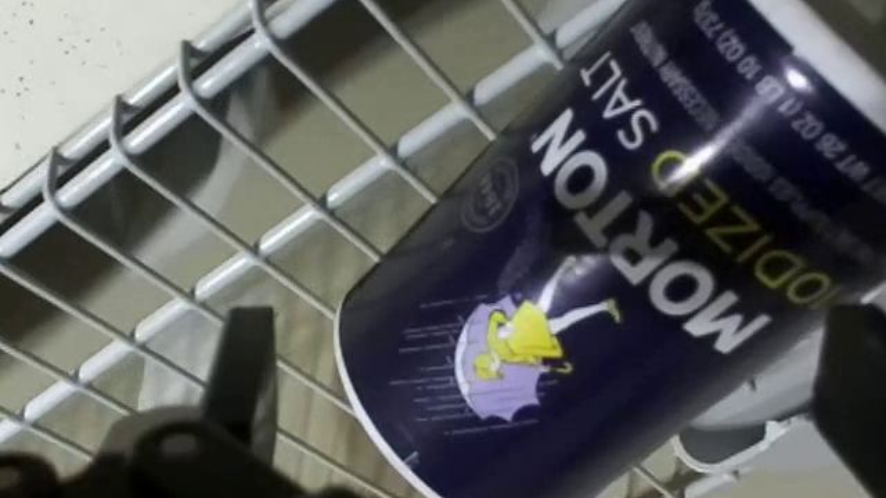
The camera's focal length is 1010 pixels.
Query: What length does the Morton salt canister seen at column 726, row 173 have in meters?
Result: 0.134
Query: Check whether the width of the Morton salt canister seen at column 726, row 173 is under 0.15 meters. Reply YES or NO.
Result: YES
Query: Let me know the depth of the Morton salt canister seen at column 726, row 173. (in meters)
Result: 0.192
